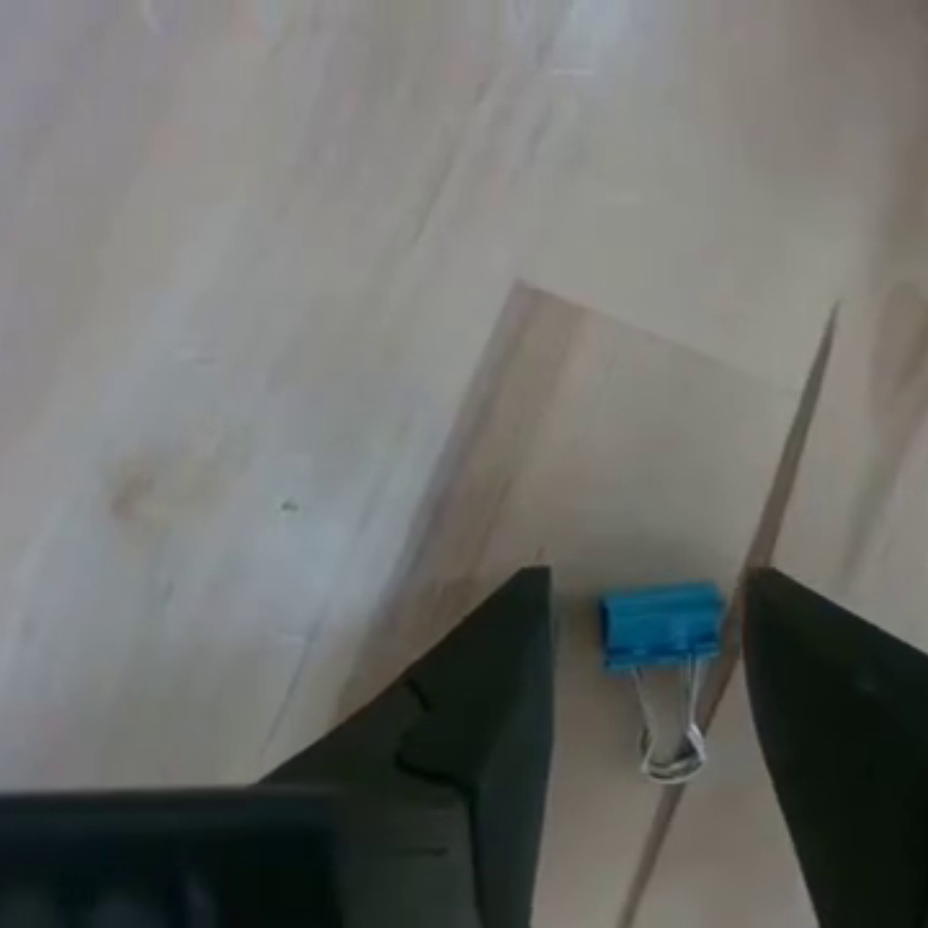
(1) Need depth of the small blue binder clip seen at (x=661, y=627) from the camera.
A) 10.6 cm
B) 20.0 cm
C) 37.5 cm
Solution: A) 10.6 cm
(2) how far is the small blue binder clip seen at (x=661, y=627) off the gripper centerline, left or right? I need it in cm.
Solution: 0.1 cm to the left
